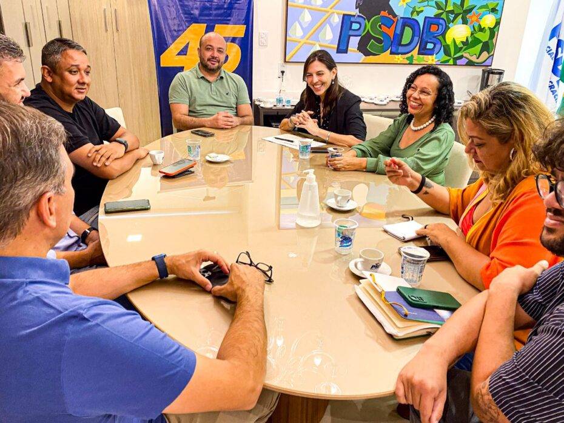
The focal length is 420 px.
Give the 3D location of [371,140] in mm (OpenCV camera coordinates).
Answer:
(569, -454, 2678)

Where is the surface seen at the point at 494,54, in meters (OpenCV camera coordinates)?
(2.46, -1.81, 4.87)

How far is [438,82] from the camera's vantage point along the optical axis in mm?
2279

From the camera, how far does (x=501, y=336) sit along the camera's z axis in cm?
97

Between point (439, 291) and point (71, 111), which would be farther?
point (71, 111)

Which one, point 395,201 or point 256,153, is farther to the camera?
point 256,153

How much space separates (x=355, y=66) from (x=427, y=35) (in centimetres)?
85

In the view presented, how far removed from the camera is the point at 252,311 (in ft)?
3.37

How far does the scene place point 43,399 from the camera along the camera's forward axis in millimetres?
683

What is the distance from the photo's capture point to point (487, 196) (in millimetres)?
1534

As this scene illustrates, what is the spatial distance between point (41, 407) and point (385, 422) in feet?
4.48

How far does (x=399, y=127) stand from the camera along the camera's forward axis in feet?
8.46

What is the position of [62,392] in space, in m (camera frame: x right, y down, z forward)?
(-0.35, 0.29, 0.68)

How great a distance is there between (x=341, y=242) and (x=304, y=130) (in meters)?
1.93

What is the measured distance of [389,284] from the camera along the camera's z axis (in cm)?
118

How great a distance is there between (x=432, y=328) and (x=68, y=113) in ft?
7.39

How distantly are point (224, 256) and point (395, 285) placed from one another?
0.55 metres

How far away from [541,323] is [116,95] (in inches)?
164

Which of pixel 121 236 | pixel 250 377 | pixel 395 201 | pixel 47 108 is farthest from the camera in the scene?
pixel 47 108

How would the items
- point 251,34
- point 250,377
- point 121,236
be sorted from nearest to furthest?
point 250,377 < point 121,236 < point 251,34

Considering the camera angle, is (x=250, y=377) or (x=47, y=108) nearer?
(x=250, y=377)

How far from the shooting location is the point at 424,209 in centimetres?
182

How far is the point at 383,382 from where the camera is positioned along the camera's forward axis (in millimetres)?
897
